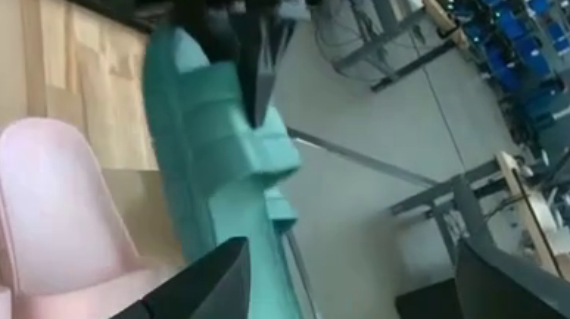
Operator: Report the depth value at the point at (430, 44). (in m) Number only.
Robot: 3.78
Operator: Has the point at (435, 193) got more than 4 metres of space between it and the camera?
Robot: no
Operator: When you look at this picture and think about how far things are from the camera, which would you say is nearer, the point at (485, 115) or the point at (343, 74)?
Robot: point at (343, 74)
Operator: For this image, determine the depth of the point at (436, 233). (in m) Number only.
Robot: 3.67
